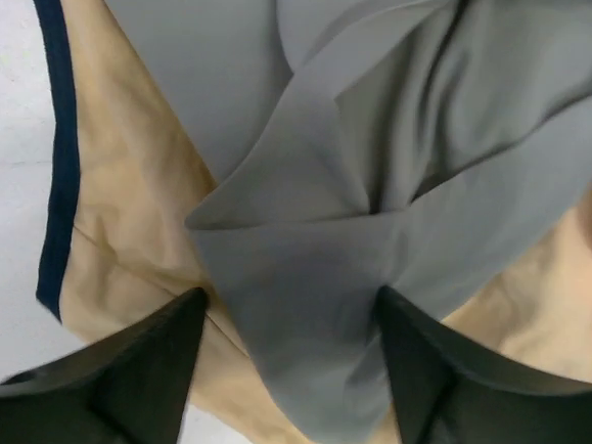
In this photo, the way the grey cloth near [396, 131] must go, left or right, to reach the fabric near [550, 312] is right.
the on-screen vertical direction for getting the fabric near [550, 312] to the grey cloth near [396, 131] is up
